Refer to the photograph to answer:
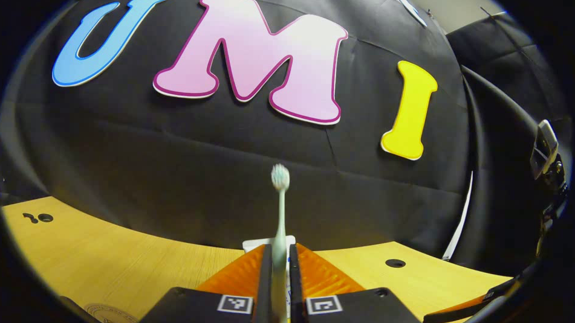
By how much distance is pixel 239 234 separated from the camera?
1.224 ft

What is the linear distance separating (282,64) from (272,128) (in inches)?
5.82

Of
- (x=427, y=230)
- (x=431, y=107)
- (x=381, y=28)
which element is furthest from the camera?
(x=427, y=230)

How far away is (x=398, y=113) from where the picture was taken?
1.411 ft

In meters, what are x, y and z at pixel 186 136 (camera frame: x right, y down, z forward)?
(-0.178, -0.050, 0.308)

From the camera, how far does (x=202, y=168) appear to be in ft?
1.07

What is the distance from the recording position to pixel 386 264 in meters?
0.36

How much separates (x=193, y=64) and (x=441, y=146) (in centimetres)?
73.1

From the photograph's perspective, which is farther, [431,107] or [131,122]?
[431,107]

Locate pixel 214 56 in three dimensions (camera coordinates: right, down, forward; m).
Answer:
(-0.132, -0.221, 0.291)

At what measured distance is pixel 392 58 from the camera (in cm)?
41.5

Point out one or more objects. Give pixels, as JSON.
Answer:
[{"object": "coaster", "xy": [107, 314]}, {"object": "pale toothbrush", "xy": [280, 204]}]

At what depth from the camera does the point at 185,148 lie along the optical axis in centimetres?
31.1

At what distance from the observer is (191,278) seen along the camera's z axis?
239mm

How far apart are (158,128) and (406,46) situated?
2.359 feet

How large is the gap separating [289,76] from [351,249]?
1.640 feet

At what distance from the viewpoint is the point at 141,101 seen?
0.864ft

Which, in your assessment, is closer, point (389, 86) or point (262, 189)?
point (262, 189)
